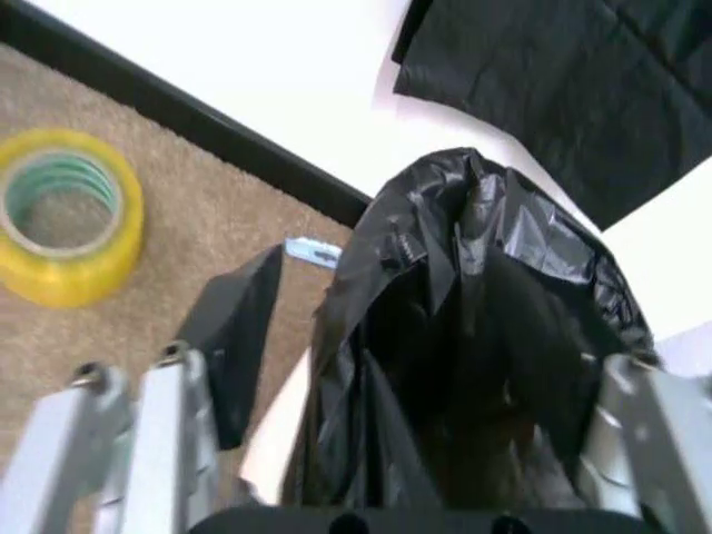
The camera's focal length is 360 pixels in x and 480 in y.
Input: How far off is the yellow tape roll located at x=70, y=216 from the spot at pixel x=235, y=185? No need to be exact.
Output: 17 cm
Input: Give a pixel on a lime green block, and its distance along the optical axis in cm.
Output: Not in this picture
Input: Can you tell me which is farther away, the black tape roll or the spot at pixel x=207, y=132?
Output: Black tape roll not visible
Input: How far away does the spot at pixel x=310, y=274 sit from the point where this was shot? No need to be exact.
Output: 46 cm
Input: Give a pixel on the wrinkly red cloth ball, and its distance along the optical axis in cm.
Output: Not visible
